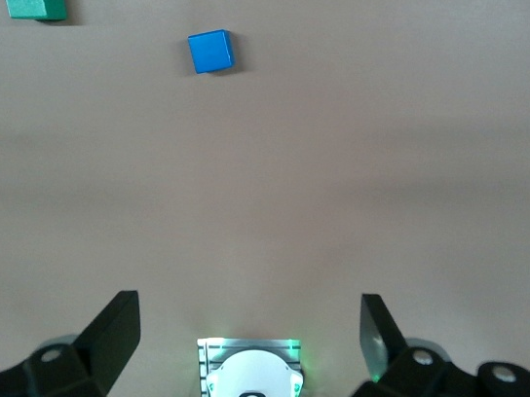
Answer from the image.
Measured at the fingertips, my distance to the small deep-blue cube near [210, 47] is forty-one centimetres.
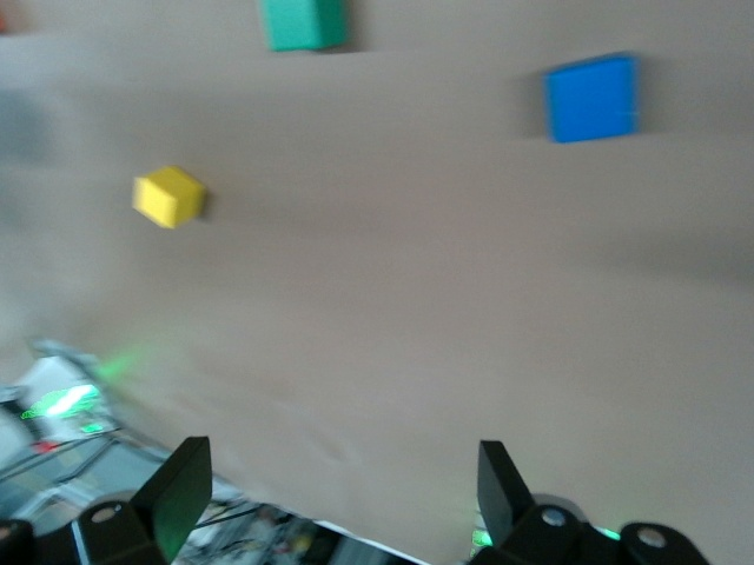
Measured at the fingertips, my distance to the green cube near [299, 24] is thirty-three centimetres.
